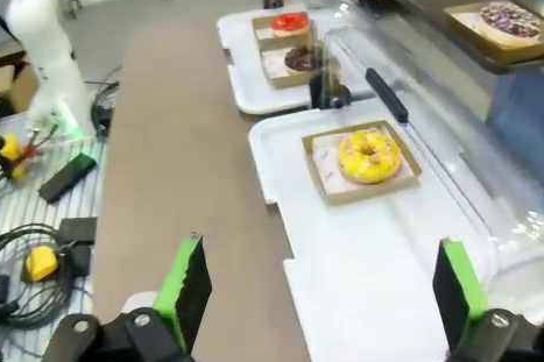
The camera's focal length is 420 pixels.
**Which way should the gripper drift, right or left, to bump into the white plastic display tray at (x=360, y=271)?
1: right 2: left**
1: right

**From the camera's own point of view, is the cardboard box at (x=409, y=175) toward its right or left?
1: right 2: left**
1: right

